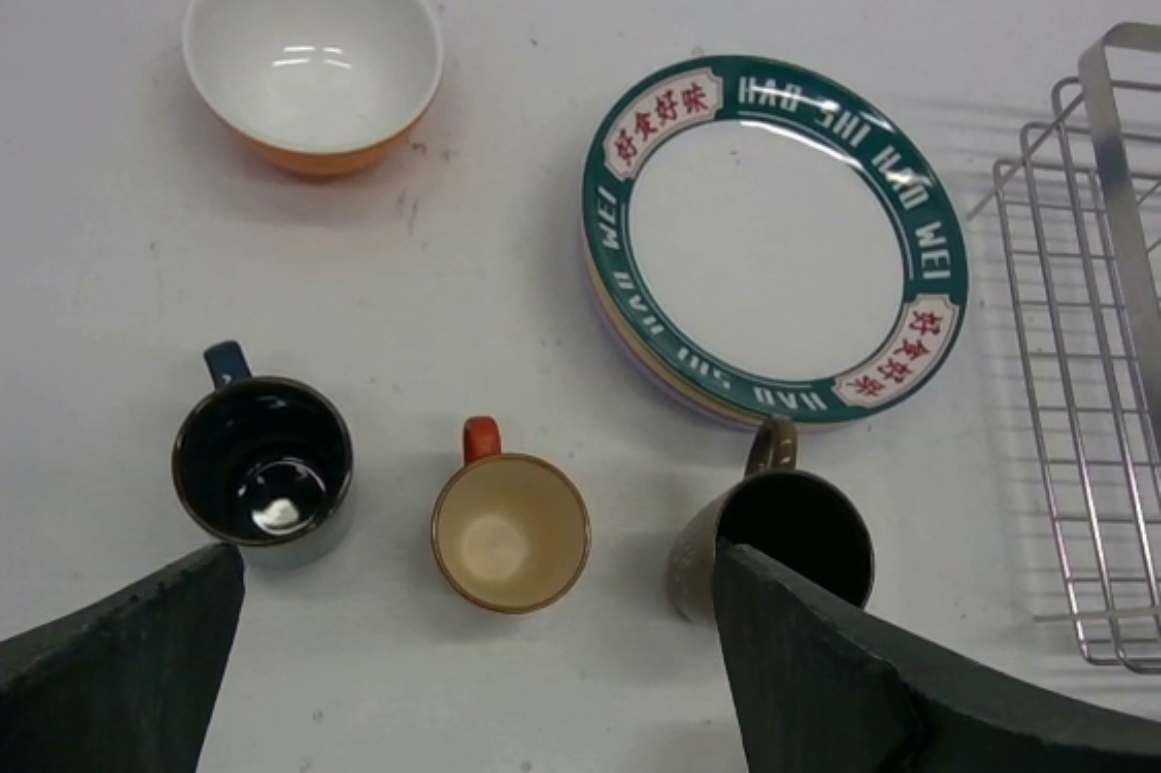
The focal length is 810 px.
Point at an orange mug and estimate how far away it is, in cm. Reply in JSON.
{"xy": [512, 532], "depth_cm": 36.4}
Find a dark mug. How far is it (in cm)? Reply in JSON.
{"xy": [260, 454], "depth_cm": 34.6}
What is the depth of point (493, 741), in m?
0.350
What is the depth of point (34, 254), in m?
0.372
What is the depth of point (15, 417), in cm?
35.2
